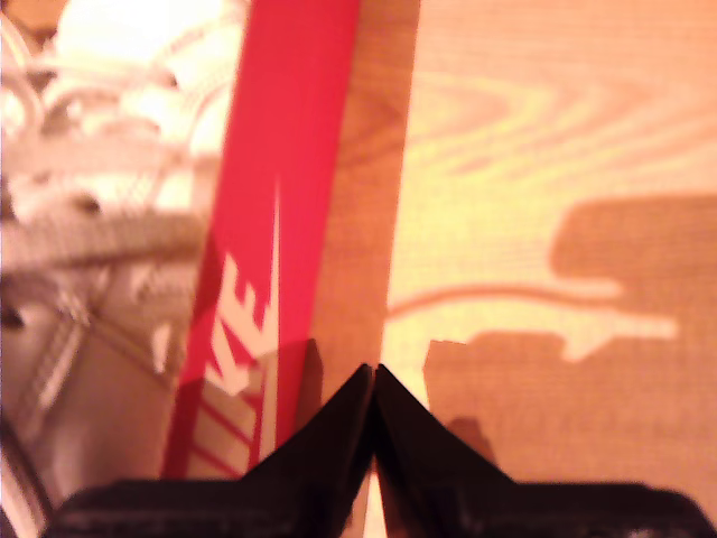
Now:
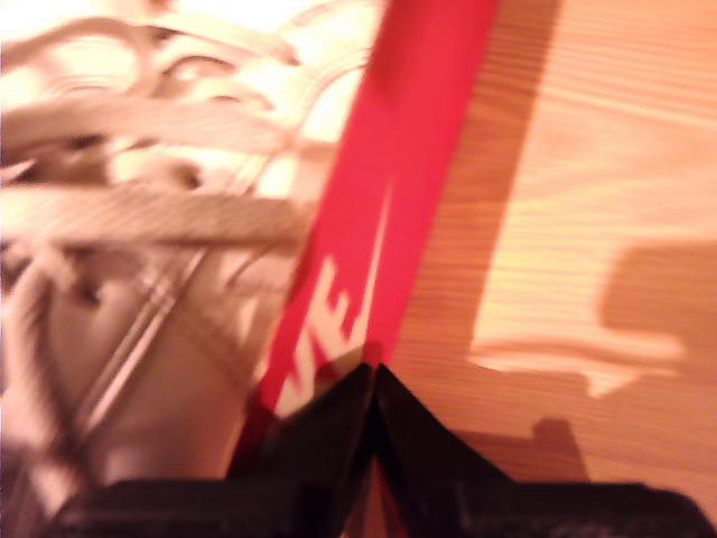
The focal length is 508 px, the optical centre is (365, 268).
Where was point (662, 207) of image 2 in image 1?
[443, 164]
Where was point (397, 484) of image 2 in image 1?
on the gripper
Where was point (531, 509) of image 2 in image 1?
on the gripper
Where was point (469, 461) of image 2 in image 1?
on the gripper
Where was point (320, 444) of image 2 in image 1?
on the gripper
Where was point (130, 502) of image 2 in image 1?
on the gripper
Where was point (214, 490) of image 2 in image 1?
on the gripper
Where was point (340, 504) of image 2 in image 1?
on the gripper
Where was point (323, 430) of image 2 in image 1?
on the gripper
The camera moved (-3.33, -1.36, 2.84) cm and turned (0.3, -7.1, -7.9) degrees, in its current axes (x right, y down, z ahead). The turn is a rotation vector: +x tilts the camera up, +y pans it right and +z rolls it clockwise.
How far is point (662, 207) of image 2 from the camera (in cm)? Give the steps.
Match in image 1: (443, 164)
Lens distortion: small
Without the rotation = (443, 164) rotated by (-0.3, 7.1, 7.9) degrees = (523, 180)
Disparity in x = 523 - 662 = -139 px
Pixels from centre = 523 - 365 = 158 px
Depth = (focal length · move right - pixels from centre · move ahead) / disparity = (508 · (-3.33) - 158 · 2.84) / (-139) = (-1691.64 - 448.72) / (-139) = -2140.36 / (-139) = 15.4 cm
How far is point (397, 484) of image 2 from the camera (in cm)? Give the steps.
Match in image 1: it moves with the camera, so can't triangulate
Depth ≈ 9.2 cm
